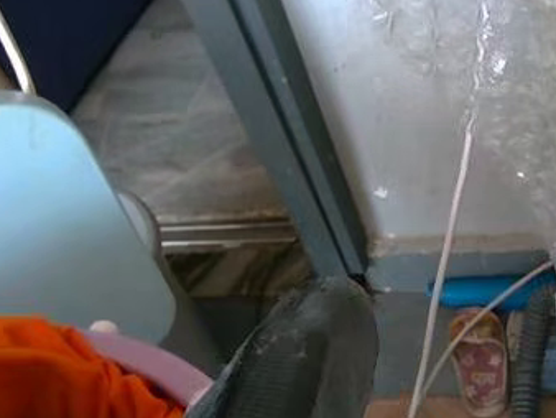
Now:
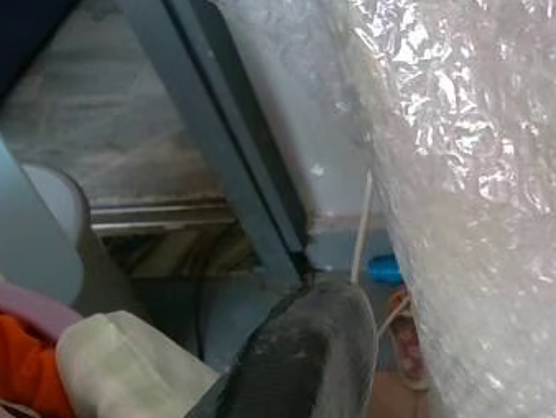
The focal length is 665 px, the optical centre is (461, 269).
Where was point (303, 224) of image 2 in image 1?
[364, 246]
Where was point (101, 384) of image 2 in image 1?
out of view
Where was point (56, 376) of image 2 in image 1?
out of view
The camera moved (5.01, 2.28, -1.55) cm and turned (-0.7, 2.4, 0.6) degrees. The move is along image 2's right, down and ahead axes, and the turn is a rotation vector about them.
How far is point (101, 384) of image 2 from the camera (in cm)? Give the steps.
Same point in image 1: out of view, so can't triangulate
Estimated depth ≈ 27.0 cm
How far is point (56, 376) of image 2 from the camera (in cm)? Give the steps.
Same point in image 1: out of view, so can't triangulate
Estimated depth ≈ 28.0 cm
